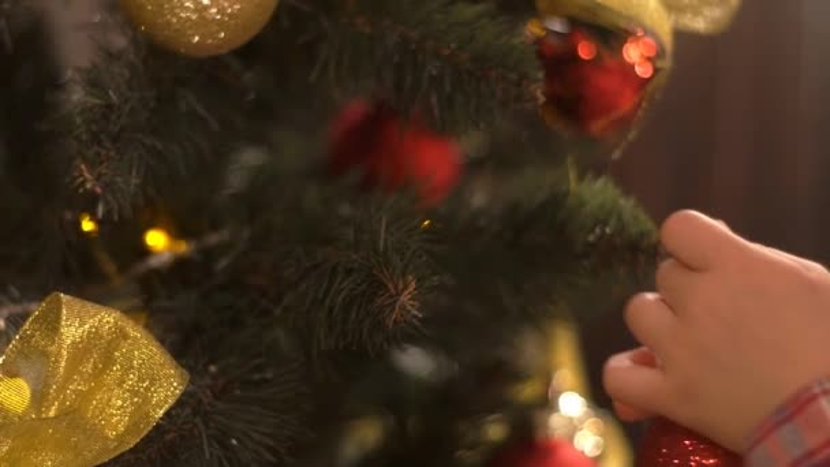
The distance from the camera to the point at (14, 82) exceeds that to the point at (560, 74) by 4 inches.
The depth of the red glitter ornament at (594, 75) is 22 inches.
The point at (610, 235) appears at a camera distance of 24 inches.
